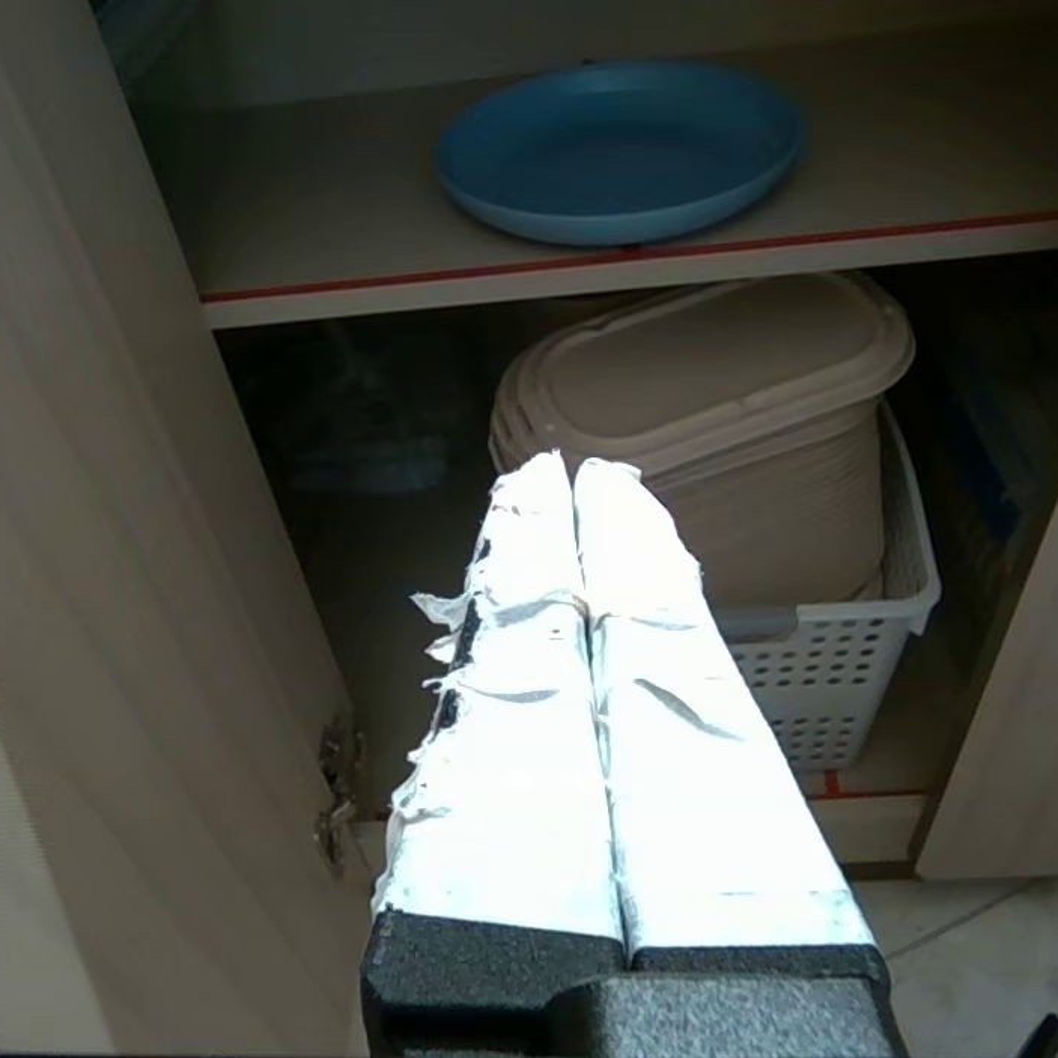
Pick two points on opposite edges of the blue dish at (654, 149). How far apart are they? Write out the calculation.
True size ~ 19.7 cm
Edge pixels: (439, 170), (805, 136)
Apparent size = sqrt((805 - 439)**2 + (170 - 136)**2) = 368 px
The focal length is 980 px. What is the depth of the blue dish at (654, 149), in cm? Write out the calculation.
Depth = focal length * true size / apparent size = 980 * 19.7 / 368 = 52.5 cm
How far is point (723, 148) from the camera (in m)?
0.549
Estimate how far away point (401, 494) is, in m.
1.003
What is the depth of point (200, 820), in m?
0.462
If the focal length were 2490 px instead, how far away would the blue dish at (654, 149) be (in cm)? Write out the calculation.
Depth = focal length * true size / apparent size = 2490 * 19.7 / 368 = 133.3 cm
